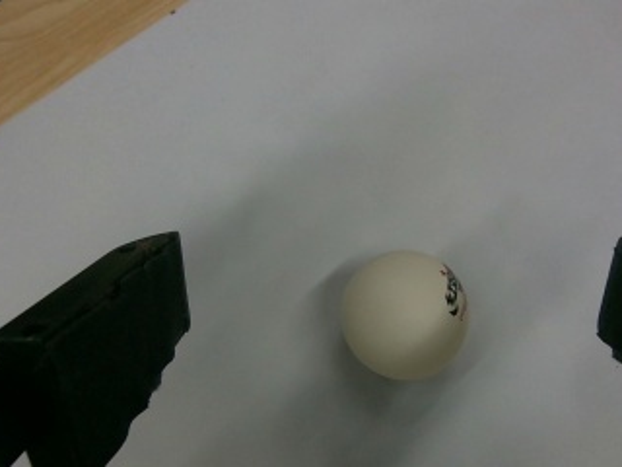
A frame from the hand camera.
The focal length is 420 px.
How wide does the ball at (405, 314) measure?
~3.7 cm
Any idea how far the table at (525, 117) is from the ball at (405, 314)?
~11.1 cm
